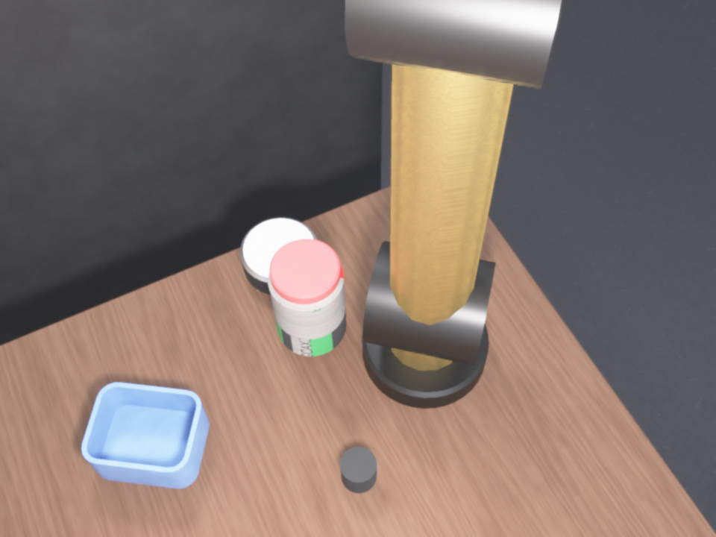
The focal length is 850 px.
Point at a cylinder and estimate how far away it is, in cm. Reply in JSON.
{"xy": [358, 470], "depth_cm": 78.8}
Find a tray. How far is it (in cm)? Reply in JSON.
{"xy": [146, 435], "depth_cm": 84.0}
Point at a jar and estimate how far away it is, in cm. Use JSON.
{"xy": [308, 297], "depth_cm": 78.6}
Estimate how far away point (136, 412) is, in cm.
85.3
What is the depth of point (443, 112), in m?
0.501
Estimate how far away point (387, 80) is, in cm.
194.5
